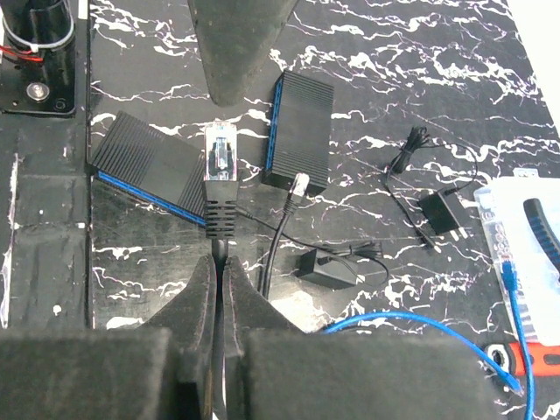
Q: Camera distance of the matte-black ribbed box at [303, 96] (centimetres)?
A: The camera is 43.9 cm from the matte-black ribbed box at [303, 96].
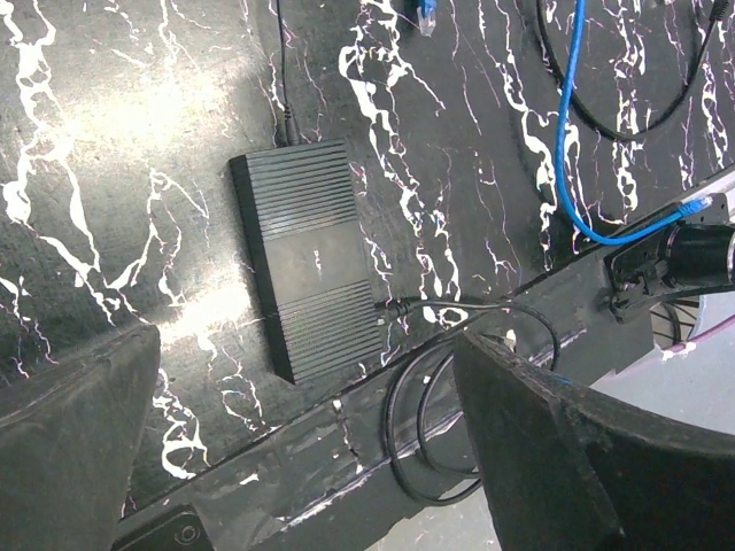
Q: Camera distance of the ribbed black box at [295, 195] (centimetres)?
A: The camera is 29.1 cm from the ribbed black box at [295, 195].
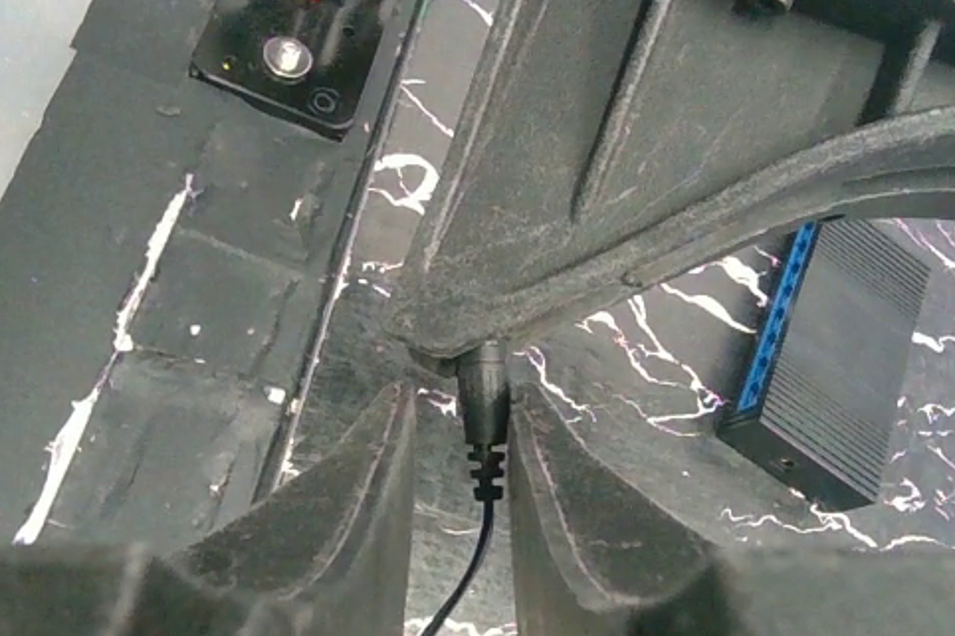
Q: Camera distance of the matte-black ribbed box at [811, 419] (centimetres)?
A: The camera is 36.7 cm from the matte-black ribbed box at [811, 419].
